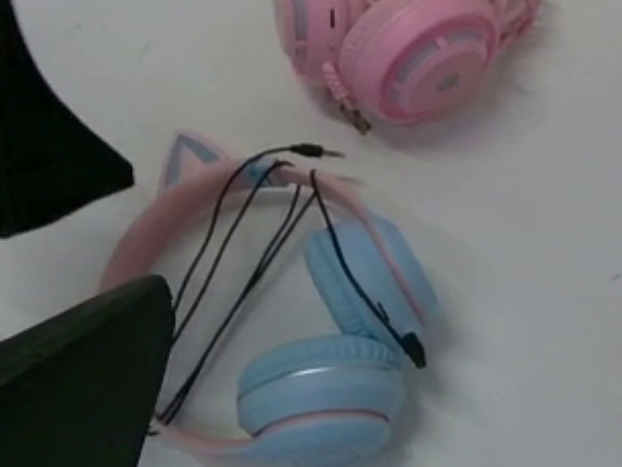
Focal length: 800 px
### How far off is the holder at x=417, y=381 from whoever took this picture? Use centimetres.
not in view

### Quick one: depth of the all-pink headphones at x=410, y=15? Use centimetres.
45.9

